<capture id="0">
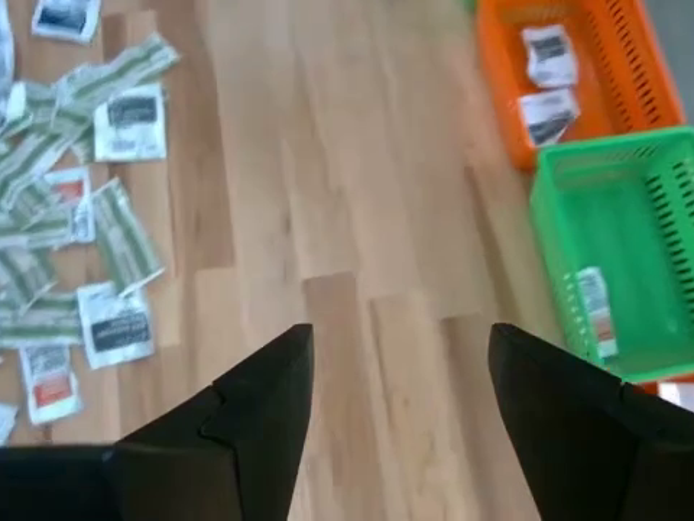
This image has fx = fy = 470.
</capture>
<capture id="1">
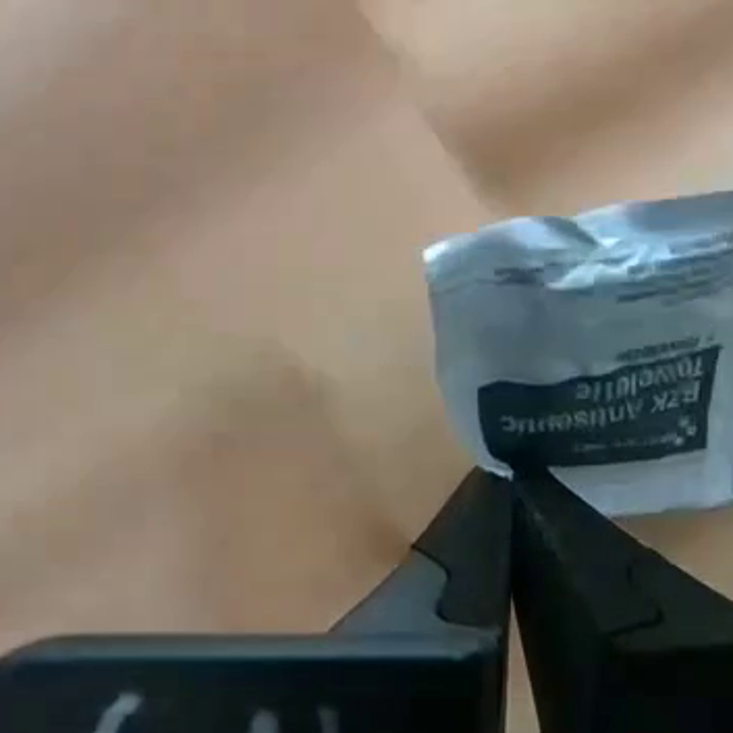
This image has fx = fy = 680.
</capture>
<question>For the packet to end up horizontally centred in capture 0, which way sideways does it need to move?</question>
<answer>Right.</answer>
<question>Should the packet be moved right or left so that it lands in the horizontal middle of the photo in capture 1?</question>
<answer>Left.</answer>
